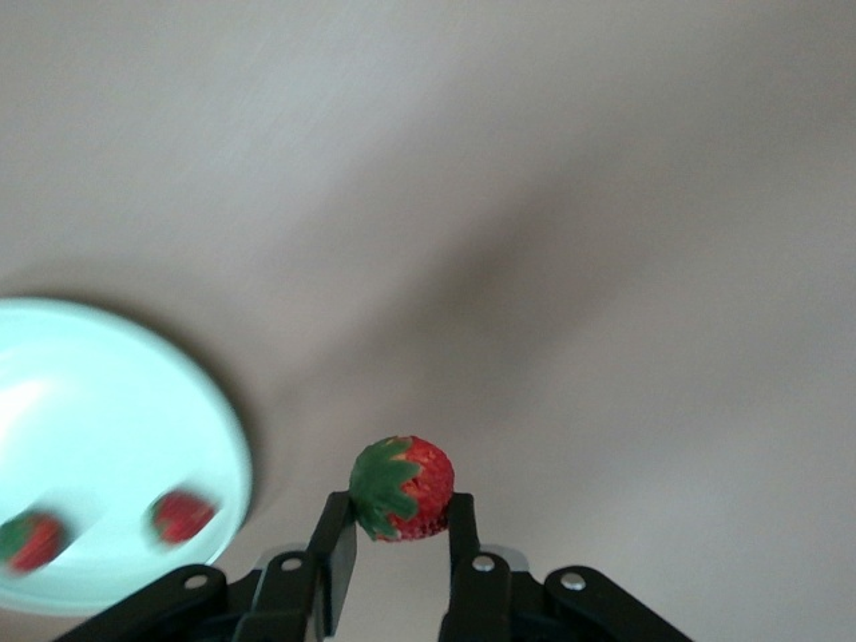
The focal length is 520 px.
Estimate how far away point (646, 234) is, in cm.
28.7
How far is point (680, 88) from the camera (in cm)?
26.1
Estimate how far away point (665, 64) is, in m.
0.256
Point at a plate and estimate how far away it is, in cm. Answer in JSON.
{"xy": [114, 421], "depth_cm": 29.3}
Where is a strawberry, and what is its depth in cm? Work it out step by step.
Pixel: (403, 475)
Edge pixels: (349, 488), (452, 488)
Size in the image = 452 − 349 = 103 px
Real size ≈ 3.1 cm
Distance = focal length × real size ÷ size in the image = 520 × 3.1 ÷ 103 = 15.7 cm
